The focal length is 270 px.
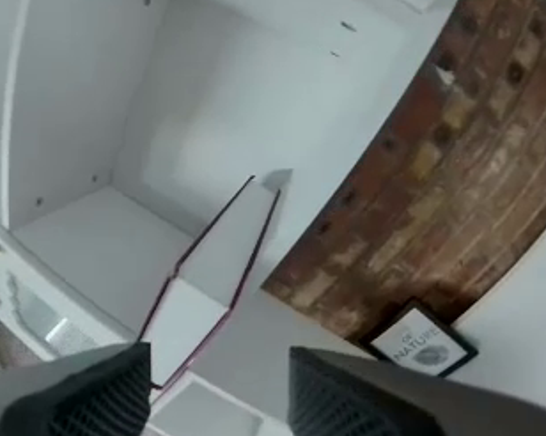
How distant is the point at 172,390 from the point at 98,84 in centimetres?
45.8

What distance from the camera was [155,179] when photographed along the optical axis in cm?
46.6

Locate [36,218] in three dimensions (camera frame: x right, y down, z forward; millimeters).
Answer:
(-360, 1, 314)

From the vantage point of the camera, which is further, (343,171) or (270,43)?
(270,43)

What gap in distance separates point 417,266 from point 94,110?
2.113 ft

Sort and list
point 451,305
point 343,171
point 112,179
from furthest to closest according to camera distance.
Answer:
point 451,305 > point 112,179 > point 343,171

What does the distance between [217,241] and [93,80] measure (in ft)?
0.964

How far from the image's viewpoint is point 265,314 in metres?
0.456

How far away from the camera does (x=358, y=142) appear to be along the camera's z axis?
17.0 cm

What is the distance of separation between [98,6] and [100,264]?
0.348 meters

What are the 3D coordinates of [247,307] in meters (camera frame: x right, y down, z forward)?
(-0.040, 0.152, 0.444)

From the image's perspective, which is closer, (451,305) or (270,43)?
(270,43)

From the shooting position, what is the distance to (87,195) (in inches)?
16.54

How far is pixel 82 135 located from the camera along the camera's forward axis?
0.332 m

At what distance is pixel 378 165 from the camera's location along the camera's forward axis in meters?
0.465

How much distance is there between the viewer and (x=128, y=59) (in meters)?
0.333

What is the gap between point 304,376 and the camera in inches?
3.49

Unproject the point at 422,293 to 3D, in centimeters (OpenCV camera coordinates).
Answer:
(32.3, 15.7, 55.2)

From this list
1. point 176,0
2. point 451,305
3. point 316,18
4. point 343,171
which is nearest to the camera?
point 343,171

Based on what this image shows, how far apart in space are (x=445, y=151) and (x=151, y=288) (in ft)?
1.735

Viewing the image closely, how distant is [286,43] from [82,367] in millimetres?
418

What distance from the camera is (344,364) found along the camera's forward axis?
8.2cm

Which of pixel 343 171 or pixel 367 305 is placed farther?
pixel 367 305
